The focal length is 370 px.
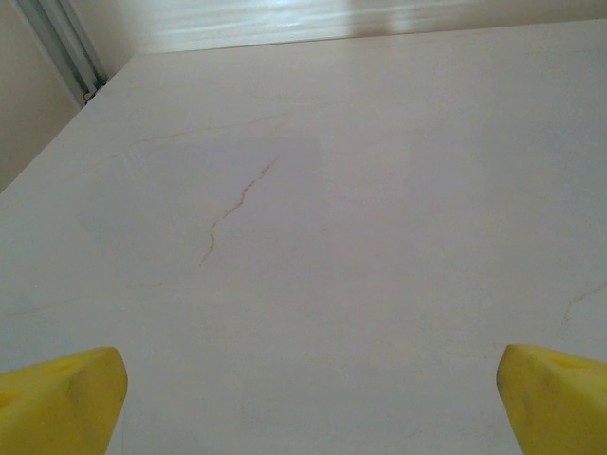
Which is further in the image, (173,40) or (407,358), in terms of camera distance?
(173,40)

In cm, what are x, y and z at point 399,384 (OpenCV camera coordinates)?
(3.9, 6.4, 15.1)

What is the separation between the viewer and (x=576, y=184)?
0.703ft

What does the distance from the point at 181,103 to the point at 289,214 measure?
0.611ft

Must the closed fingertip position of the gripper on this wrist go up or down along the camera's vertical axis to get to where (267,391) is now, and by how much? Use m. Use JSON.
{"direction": "down", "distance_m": 0.034}

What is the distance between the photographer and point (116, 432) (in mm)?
150

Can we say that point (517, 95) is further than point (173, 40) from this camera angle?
No

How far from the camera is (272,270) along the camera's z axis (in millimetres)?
197

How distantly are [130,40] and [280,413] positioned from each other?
45.0 cm

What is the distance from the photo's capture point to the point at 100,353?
0.086 meters

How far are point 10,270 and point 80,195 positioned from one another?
6.6 centimetres

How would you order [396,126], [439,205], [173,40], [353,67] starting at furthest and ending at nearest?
1. [173,40]
2. [353,67]
3. [396,126]
4. [439,205]

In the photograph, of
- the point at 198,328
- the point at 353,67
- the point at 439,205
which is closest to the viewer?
the point at 198,328

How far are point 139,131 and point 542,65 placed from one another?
0.345 m

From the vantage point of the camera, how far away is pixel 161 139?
30.0 cm

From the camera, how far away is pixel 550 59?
317 mm

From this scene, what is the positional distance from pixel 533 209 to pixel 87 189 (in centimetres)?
29.0

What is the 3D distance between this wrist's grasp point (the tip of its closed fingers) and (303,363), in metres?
0.072

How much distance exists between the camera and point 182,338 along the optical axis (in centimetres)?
17.6

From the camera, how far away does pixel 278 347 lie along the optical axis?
0.167 m

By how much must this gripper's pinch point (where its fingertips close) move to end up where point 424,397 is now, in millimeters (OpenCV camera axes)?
(46, 32, 53)

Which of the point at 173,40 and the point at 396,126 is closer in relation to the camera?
the point at 396,126

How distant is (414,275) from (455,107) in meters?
0.162

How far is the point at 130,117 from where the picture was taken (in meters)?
0.335

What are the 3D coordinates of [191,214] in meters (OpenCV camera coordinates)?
(-0.071, -0.008, 0.235)

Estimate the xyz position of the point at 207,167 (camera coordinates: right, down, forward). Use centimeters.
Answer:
(-6.9, -4.3, 26.8)

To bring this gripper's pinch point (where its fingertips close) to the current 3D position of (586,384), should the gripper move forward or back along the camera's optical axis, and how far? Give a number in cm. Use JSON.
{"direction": "back", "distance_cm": 2.5}
